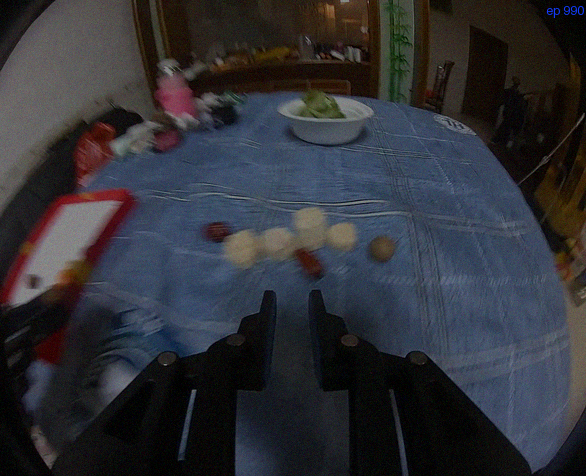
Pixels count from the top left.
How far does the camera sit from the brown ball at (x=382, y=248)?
Close to 6.8 inches.
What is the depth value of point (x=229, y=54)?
I'd estimate 39.0 inches.
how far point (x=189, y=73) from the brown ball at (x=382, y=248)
Around 55.8 inches.
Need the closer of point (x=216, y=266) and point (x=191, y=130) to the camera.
Point (x=216, y=266) is nearer the lens.
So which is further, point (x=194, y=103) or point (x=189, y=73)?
Point (x=189, y=73) sits farther back.
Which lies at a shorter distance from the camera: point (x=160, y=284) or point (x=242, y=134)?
Point (x=160, y=284) is closer to the camera.
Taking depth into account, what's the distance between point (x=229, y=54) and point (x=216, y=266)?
Looks like 57.2 inches.
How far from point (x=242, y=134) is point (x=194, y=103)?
Best guess: 9.9 inches.
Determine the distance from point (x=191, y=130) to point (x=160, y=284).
Just about 14.8 inches.
